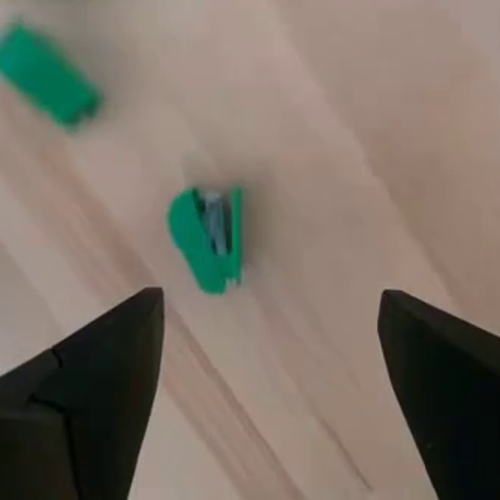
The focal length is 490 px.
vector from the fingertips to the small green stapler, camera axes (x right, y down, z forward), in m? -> (-0.020, -0.016, 0.064)
